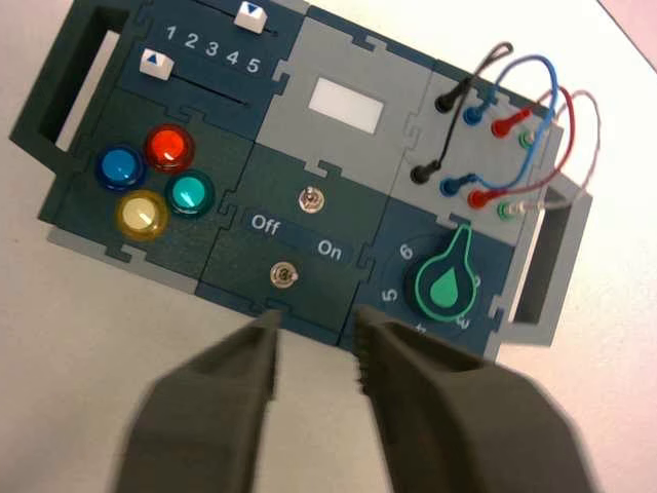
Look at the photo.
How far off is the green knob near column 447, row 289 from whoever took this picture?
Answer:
Around 287 mm
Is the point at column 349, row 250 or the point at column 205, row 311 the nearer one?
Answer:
The point at column 349, row 250
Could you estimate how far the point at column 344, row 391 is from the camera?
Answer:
Around 374 mm
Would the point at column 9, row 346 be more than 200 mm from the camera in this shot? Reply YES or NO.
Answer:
YES
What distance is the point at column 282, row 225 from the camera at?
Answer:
Around 289 mm
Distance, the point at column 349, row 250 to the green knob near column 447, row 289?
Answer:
Around 67 mm
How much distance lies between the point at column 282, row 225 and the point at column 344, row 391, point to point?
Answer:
Around 168 mm
